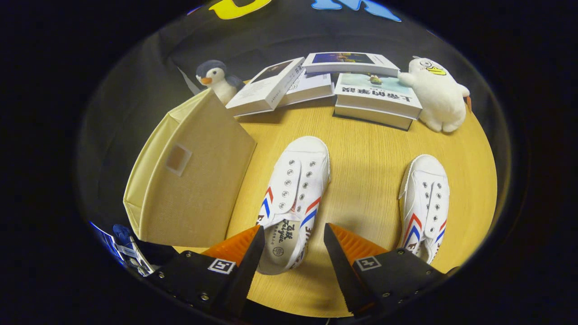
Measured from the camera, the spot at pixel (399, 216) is 17 centimetres away.
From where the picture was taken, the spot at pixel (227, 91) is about 38 centimetres away.
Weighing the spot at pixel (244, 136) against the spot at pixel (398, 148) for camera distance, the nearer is the spot at pixel (398, 148).
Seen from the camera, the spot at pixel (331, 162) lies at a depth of 25 centimetres.
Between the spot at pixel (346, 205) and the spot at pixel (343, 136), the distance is 15 centimetres.
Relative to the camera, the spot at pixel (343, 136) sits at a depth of 27 centimetres.
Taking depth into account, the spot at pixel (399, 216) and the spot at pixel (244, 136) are 32 centimetres apart.
